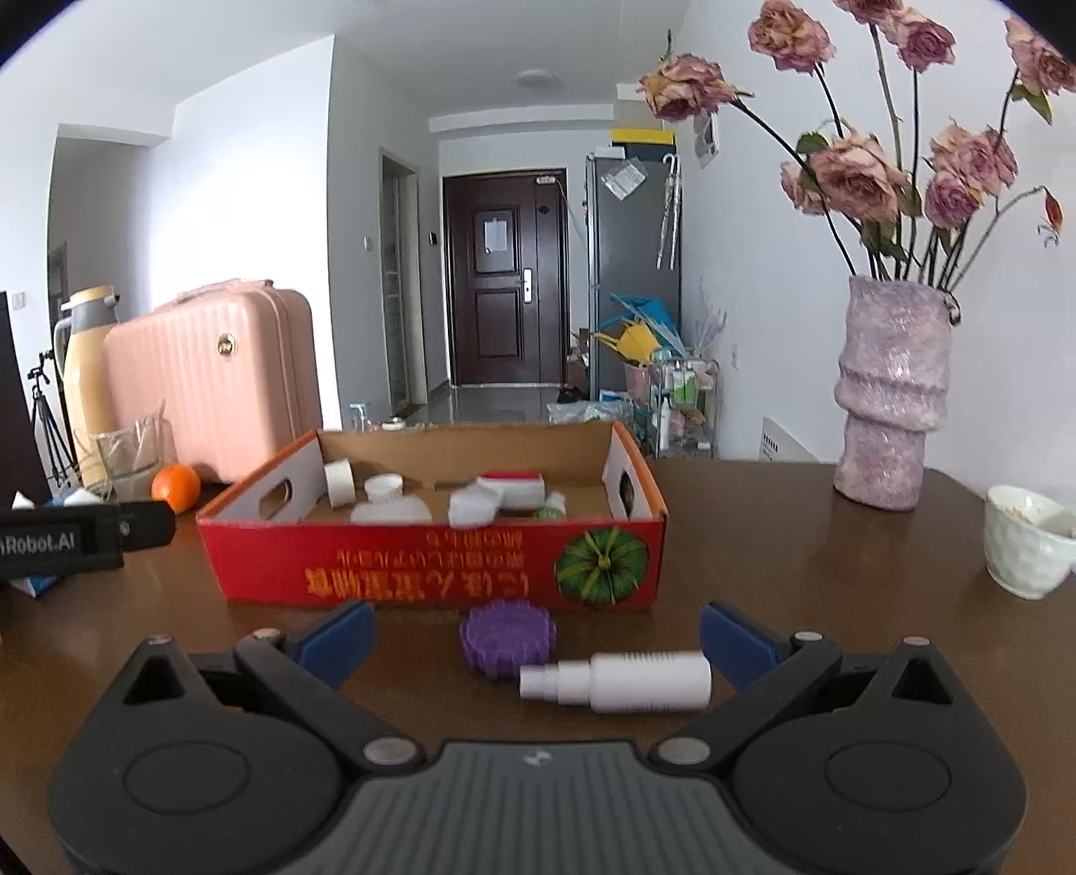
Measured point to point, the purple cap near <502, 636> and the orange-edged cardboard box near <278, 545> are 16.3 centimetres apart.
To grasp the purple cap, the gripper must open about 5.3 centimetres.
